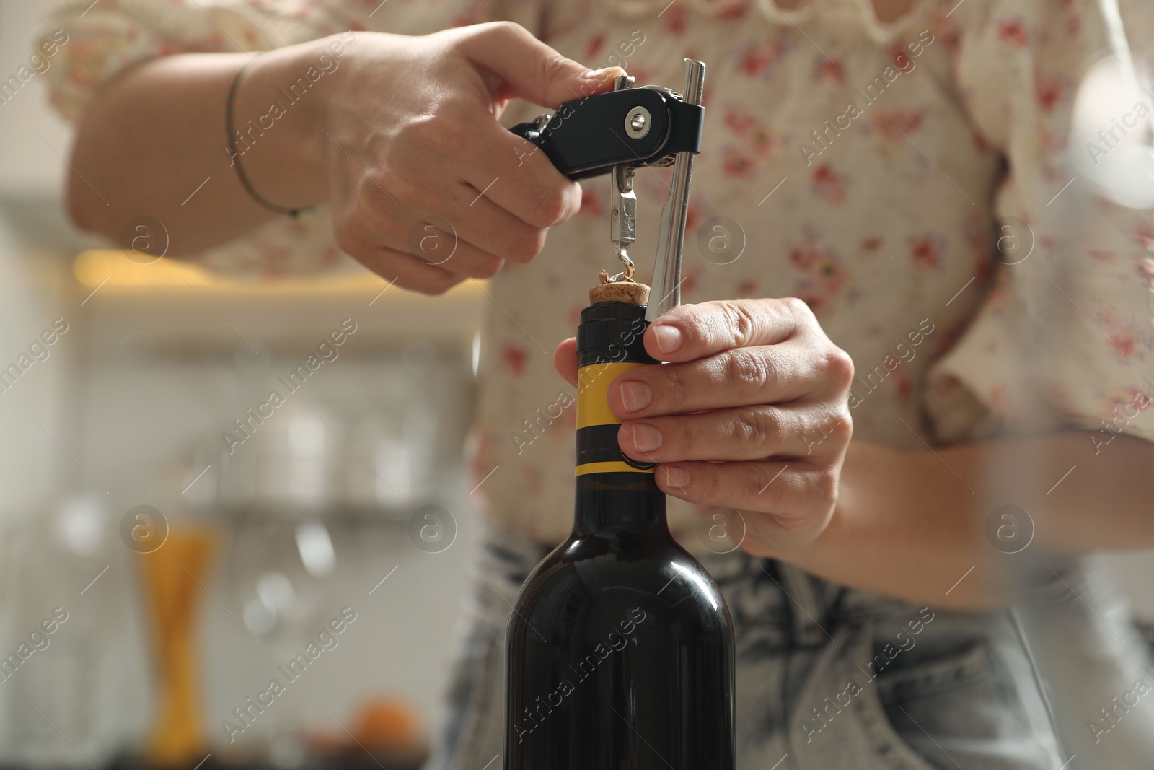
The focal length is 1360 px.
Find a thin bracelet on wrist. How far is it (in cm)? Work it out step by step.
Location: (236, 154)
Edge pixels: (234, 76), (269, 210)
Apparent size = √((269 - 234)² + (210 - 76)²) = 138 px
Physical size ≈ 5.4 cm
Distance from the camera = focal length × physical size / apparent size = 1360 × 5.4 / 138 = 53.2 cm
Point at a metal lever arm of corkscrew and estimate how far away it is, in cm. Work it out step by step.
Location: (675, 213)
Edge pixels: (655, 320), (698, 61)
Apparent size = √((698 - 655)² + (320 - 61)²) = 263 px
Physical size ≈ 7.8 cm
Distance from the camera = focal length × physical size / apparent size = 1360 × 7.8 / 263 = 40.3 cm
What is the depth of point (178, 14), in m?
0.585
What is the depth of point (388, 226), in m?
0.452
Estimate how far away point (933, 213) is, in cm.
56.7
